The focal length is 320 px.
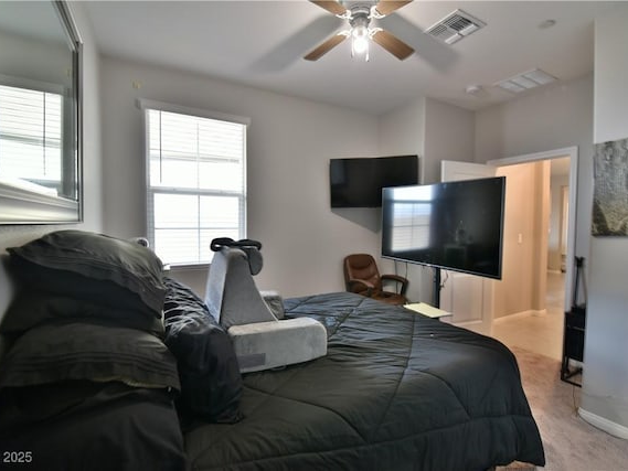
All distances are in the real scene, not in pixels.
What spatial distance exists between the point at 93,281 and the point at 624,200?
295 centimetres

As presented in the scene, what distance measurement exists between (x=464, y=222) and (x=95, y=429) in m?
2.71

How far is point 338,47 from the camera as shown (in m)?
2.77

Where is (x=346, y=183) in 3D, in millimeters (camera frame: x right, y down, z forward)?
(423, -676, 4161)

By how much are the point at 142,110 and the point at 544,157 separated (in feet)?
13.8

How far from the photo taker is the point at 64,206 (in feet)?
4.94

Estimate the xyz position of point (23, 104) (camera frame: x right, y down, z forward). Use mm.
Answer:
(-927, -420, 1052)

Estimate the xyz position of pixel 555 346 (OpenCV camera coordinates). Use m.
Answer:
(2.78, 1.28, 3.58)

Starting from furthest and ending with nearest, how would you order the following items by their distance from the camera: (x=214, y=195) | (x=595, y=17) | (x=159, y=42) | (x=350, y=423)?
(x=214, y=195) → (x=159, y=42) → (x=595, y=17) → (x=350, y=423)

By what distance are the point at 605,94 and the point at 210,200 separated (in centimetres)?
346

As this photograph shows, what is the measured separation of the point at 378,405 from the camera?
3.79ft

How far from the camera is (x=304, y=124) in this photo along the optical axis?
13.1 feet

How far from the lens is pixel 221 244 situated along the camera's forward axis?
1632 mm

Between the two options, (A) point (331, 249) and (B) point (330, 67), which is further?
(A) point (331, 249)

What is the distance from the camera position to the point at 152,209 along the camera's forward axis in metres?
3.20

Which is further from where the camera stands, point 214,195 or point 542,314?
point 542,314

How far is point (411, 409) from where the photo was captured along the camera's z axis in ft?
3.88

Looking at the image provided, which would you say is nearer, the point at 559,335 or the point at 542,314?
the point at 559,335

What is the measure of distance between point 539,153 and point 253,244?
3.53 m

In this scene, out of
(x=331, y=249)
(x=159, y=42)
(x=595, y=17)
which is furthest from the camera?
(x=331, y=249)

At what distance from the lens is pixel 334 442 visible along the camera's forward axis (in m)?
1.03

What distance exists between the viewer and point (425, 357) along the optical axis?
147 cm

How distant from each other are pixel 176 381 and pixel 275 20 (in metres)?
2.53
